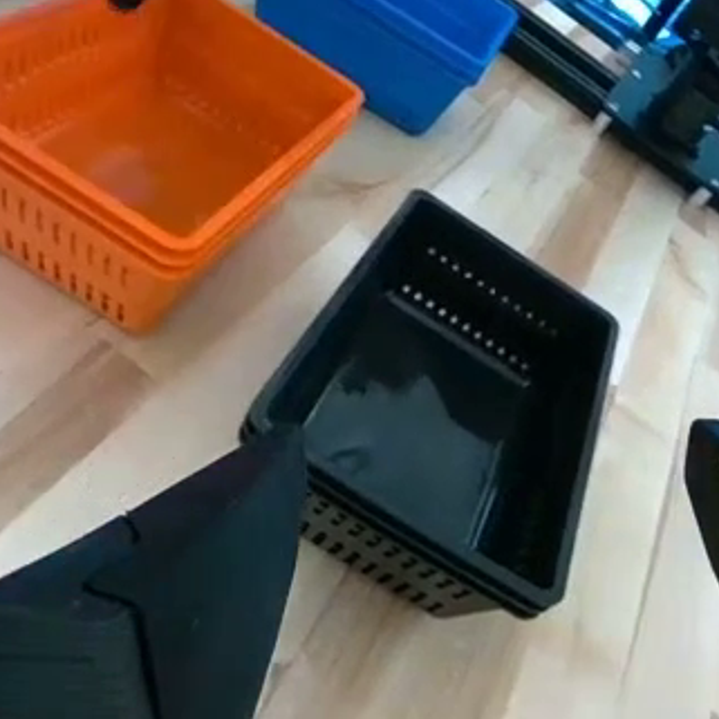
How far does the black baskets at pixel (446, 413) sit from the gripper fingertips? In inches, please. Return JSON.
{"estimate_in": 8.7}

